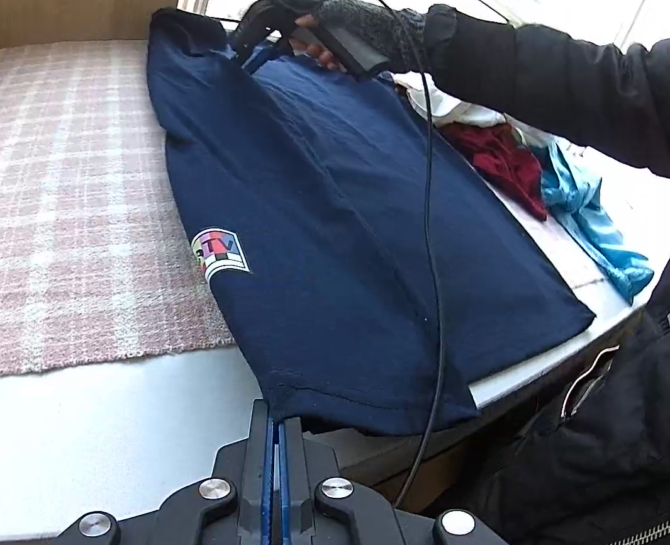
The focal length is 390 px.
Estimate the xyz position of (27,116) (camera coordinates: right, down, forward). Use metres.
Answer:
(-0.299, -0.170, 0.277)

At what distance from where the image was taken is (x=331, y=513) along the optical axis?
70 mm

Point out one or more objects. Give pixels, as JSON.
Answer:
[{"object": "navy blue cotton T-shirt", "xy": [334, 235]}]

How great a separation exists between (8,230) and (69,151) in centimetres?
10.8

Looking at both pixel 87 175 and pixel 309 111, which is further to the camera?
pixel 309 111

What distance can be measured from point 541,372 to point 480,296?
91mm

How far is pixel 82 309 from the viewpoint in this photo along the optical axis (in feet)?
0.591

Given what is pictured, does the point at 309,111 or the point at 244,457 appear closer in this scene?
the point at 244,457

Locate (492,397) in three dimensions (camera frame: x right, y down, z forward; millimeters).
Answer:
(120, 89, 262)

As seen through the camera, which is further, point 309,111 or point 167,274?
point 309,111

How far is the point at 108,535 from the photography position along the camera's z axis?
5.1cm

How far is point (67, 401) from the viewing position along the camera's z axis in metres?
0.144

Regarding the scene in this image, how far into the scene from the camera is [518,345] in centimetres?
30.9

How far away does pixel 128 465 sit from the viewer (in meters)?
0.139

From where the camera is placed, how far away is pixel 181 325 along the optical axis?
0.663 ft

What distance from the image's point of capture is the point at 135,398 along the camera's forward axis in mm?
162

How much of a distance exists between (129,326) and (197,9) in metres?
0.683

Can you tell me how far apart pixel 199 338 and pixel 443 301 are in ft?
0.625
